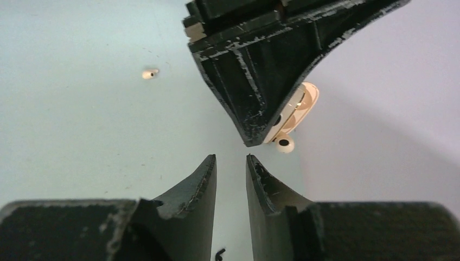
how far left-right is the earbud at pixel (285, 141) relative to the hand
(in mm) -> right 42 millimeters
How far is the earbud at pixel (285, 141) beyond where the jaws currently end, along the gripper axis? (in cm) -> 2.7 centimeters
